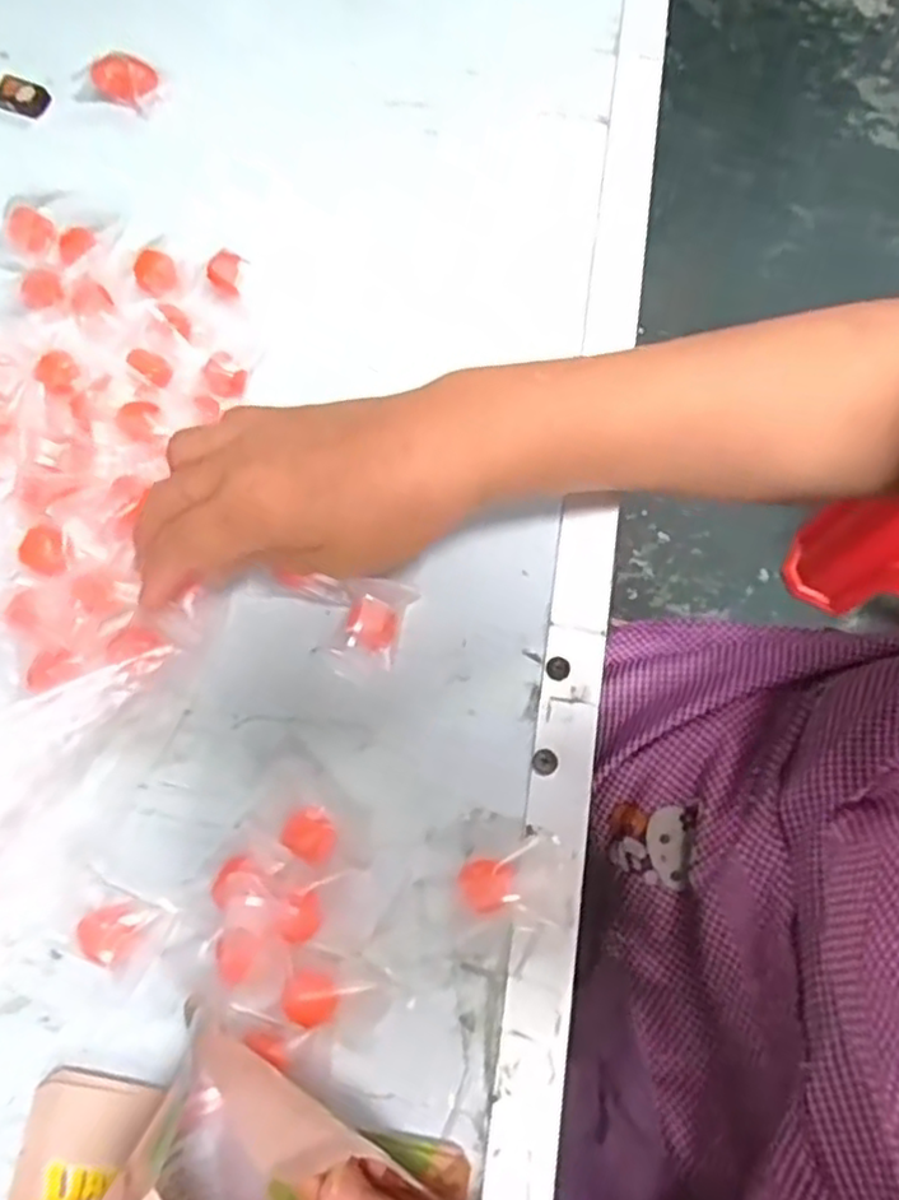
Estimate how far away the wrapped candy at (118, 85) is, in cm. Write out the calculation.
Edge pixels: (83, 72), (160, 87)
True size ≈ 4.2 cm
Apparent size = √((160 - 83)² + (87 - 72)²) = 78 px
Focal length ≈ 820 px
Depth = focal length · true size / apparent size = 820 · 4.2 / 78 = 44.2 cm
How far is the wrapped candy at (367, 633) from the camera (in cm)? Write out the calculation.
Edge pixels: (384, 579), (347, 675)
True size ≈ 4.3 cm
Apparent size = √((384 - 347)² + (675 - 579)²) = 103 px
Depth = focal length · true size / apparent size = 820 · 4.3 / 103 = 34.2 cm
